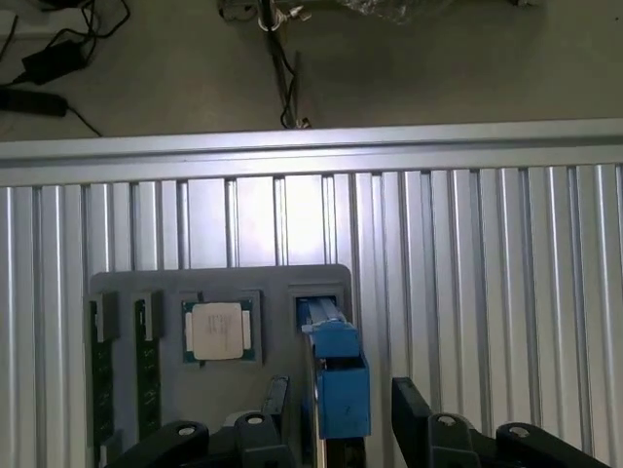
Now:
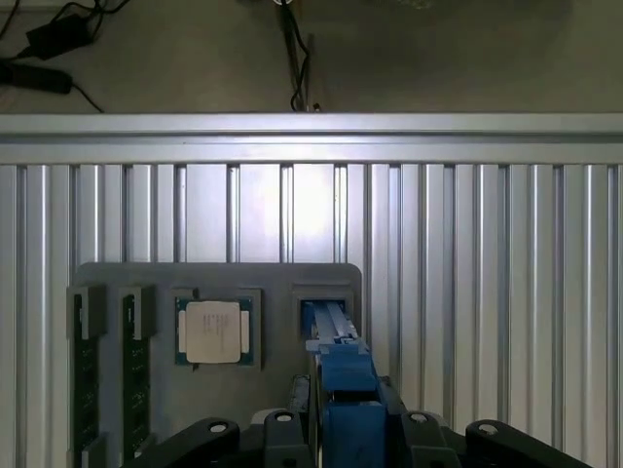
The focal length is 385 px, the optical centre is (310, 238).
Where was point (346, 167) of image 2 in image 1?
[332, 177]
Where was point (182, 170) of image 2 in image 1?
[183, 185]
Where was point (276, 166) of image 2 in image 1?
[270, 178]
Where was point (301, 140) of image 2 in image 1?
[291, 155]
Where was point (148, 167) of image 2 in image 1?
[152, 183]
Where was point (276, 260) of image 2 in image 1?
[273, 264]
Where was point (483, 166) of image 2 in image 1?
[456, 172]
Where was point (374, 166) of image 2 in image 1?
[358, 175]
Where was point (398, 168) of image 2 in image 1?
[380, 176]
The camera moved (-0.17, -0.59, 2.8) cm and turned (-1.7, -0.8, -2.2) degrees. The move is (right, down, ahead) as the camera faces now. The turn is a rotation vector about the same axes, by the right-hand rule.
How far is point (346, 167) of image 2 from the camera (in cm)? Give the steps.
In image 1: (332, 177)
Lens distortion: small
With the camera's turn undone = (332, 177) rotated by (1.7, 0.8, 2.2) degrees = (340, 166)
Disparity in x = 340 - 346 = -6 px, too small to triangulate
Estimated depth ≈ 28.2 cm
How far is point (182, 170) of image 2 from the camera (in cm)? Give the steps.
In image 1: (183, 185)
Lens distortion: small
With the camera's turn undone = (183, 185) rotated by (1.7, 0.8, 2.2) degrees = (191, 169)
Disparity in x = 191 - 182 = 9 px, too small to triangulate
Estimated depth ≈ 28.5 cm
